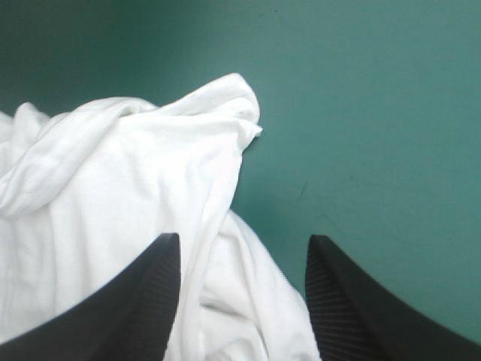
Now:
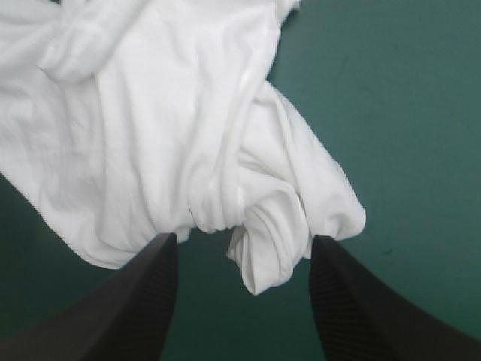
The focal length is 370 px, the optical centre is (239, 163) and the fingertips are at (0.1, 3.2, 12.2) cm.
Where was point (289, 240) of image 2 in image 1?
out of view
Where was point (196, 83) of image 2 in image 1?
[157, 217]
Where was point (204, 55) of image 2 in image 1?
[167, 188]
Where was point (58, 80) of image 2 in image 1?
[7, 216]
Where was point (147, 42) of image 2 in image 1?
[106, 173]
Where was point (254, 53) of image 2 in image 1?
[217, 183]
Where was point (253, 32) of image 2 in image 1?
[216, 162]
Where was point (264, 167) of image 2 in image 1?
[227, 306]
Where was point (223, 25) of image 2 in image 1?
[186, 156]
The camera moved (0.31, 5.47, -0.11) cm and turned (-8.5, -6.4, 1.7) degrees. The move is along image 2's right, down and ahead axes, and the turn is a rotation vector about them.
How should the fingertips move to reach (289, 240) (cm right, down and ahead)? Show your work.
Same point in image 1: out of view, so can't triangulate
Depth by eye ≈ 26.0 cm
Right of the camera = (x − centre x) × depth / focal length = (289 − 239) × 26.0 / 370 = 3.5 cm
Down from the camera = (y − centre y) × depth / focal length = (240 − 163) × 26.0 / 370 = 5.4 cm
From the fingertips = (right, down, depth) − fingertips = (3.5, 5.4, 26.0) − (0.1, 3.2, 12.2) = (3.4, 2.2, 13.8) cm
If I closed now, would that point be between the fingertips? no
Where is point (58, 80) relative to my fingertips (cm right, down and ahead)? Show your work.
Same point in image 1: (7, 216)
Lens distortion: small
Without the rotation = (7, 216) rotated by (8.5, 6.4, -1.7) degrees = (64, 165)
Disparity in y = 165 − 80 = 85 px
Pixels from centre = 165 − 163 = 2 px
Depth = (focal length × move down − pixels from centre × move ahead) / disparity = (370 × 5.47 − 2 × (-0.11)) / 85 = (2023.9 − (-0.22)) / 85 = 2024.12 / 85 = 23.8 cm
Right of the camera ≈ -11.5 cm
Down from the camera ≈ -5.2 cm
From the fingertips = (right, down, depth) − fingertips = (-11.5, -5.2, 23.8) − (0.1, 3.2, 12.2) = (-11.6, -8.4, 11.6) cm
If I closed now, would that point be between the fingertips? no
